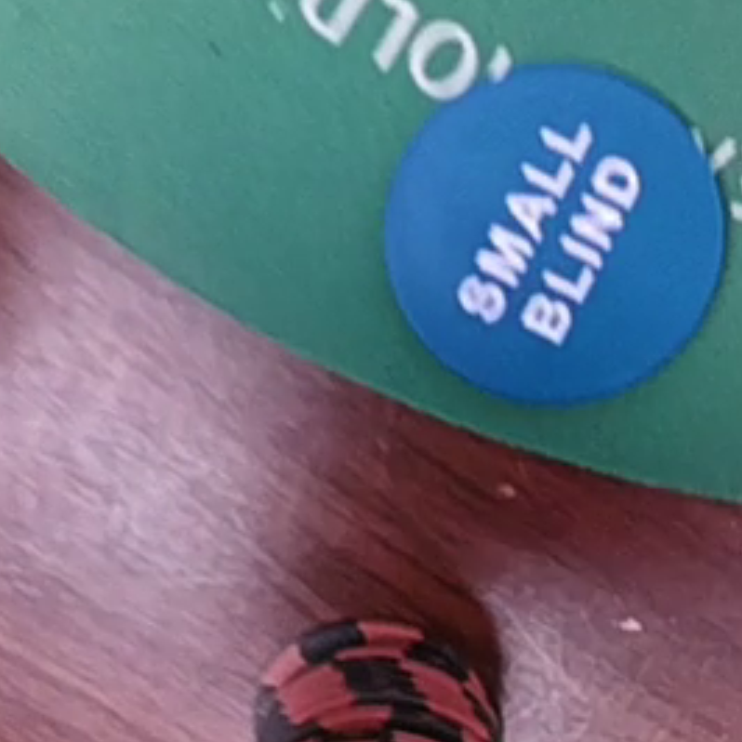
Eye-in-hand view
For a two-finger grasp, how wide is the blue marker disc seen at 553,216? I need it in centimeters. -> My estimate is 4.9 cm.
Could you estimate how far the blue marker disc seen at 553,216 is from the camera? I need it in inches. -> It's 5.2 in away.
